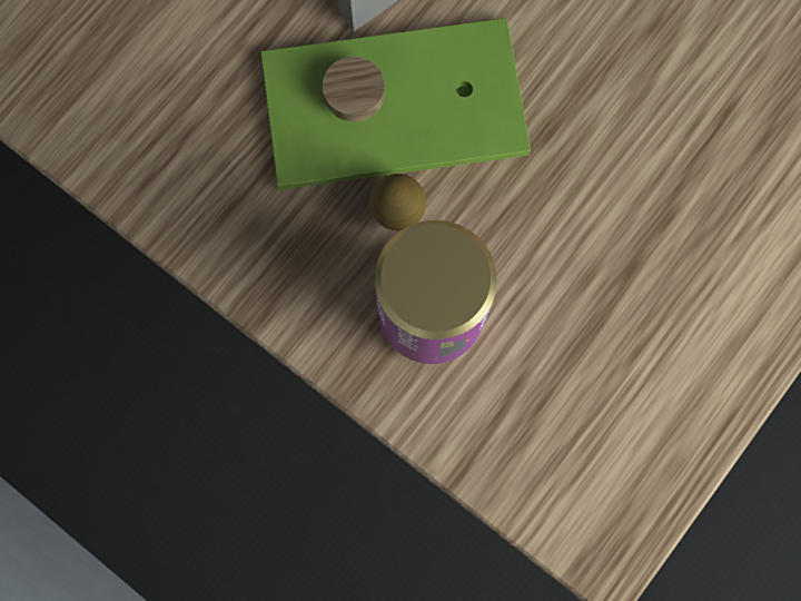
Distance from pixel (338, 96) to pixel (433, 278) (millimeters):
187
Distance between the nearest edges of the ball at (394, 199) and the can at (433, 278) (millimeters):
22
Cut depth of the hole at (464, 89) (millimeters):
9
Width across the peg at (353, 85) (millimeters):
44
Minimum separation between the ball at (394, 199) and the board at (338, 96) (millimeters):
10
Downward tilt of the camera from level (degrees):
78
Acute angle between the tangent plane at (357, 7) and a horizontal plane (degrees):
90
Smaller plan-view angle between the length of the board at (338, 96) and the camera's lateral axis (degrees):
8
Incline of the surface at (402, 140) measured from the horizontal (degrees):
0
